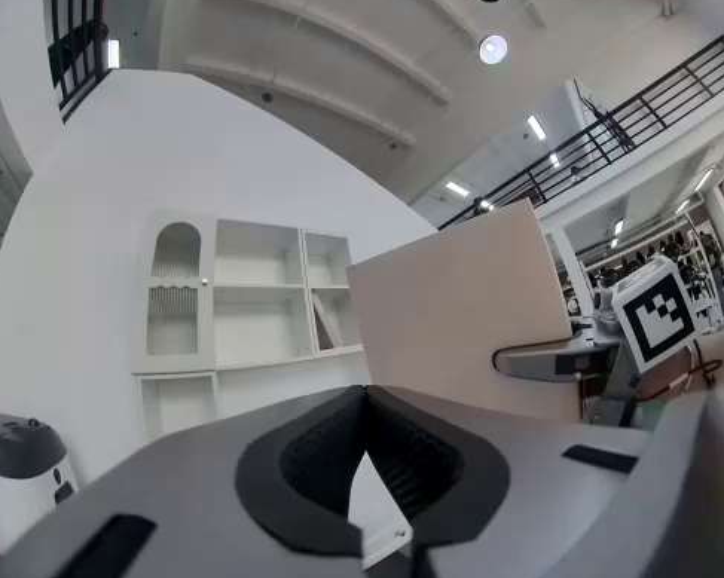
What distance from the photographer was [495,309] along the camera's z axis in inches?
8.26

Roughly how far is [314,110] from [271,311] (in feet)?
15.321

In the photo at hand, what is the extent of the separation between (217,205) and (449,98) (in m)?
5.349

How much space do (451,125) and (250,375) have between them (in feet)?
19.534

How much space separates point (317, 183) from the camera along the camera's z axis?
4.962 ft

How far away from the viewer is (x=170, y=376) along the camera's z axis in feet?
1.912

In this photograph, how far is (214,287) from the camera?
767 mm

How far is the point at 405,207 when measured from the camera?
2.058 m

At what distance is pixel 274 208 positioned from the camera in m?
1.234

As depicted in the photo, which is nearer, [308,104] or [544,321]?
[544,321]

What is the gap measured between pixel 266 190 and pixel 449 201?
5636 millimetres

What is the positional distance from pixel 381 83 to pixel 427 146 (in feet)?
6.023

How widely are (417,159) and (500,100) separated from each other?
2434mm

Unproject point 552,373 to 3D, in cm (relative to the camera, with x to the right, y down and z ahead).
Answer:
(17.2, 8.0, 16.1)

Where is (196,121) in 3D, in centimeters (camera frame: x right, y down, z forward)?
(-114.0, -112.6, 109.7)

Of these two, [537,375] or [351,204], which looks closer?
[537,375]

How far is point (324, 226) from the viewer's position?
4.615ft

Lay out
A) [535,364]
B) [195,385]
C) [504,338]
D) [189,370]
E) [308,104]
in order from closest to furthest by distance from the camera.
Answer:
[535,364]
[504,338]
[189,370]
[195,385]
[308,104]

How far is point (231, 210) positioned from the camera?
1.075 meters

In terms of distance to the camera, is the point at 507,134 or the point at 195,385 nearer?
the point at 195,385

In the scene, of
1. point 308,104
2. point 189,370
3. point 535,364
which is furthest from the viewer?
point 308,104

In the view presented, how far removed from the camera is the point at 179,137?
3.264 feet

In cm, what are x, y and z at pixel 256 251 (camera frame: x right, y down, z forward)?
(-55.5, -19.1, 110.9)
